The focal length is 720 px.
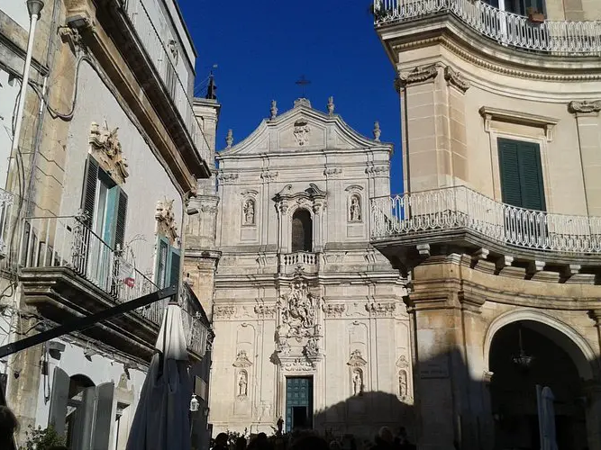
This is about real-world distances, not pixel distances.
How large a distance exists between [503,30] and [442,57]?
2.09 metres

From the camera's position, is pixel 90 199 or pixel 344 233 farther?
pixel 344 233

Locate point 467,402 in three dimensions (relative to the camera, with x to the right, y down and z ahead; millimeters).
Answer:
(3077, 3285, 13222)

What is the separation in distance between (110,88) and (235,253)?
1939 centimetres

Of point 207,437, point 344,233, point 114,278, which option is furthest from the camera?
point 344,233

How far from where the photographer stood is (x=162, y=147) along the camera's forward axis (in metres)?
16.4

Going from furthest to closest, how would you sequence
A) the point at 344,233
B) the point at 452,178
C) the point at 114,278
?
1. the point at 344,233
2. the point at 452,178
3. the point at 114,278

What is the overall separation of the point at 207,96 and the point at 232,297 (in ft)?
37.8

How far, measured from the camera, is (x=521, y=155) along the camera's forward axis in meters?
15.8

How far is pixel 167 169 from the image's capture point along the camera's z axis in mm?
17149

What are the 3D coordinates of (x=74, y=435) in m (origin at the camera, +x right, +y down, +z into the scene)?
(-3.73, 3.47, 11.90)

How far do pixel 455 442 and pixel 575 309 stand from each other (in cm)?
404

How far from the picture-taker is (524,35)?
16.4m

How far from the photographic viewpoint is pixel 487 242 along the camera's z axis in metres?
13.7

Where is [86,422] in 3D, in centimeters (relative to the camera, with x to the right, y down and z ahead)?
(-355, 329, 1198)

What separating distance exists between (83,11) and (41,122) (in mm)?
2200

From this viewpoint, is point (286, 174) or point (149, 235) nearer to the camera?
point (149, 235)

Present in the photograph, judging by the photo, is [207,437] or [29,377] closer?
[29,377]

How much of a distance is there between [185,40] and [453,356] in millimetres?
10893

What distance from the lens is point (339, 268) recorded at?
3122 centimetres

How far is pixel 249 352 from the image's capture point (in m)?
31.2

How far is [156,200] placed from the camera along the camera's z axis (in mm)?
16149

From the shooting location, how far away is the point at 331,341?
1213 inches
